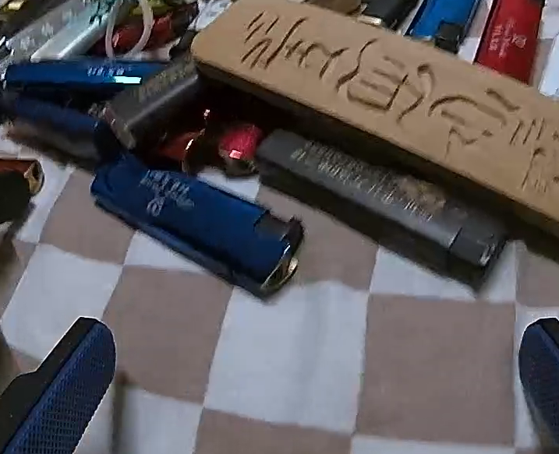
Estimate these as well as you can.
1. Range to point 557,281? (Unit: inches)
4.4
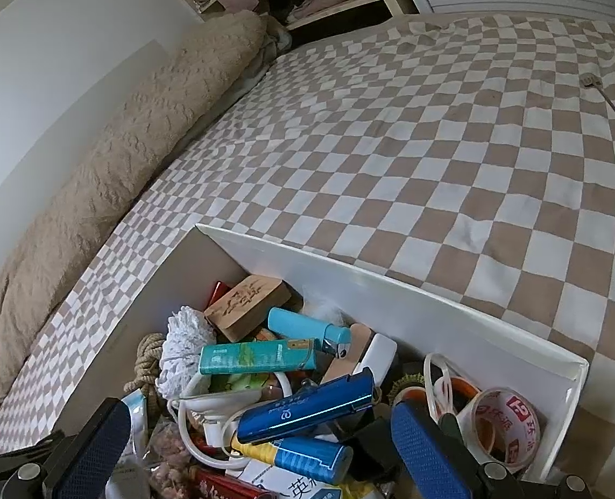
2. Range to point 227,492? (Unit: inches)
5.4
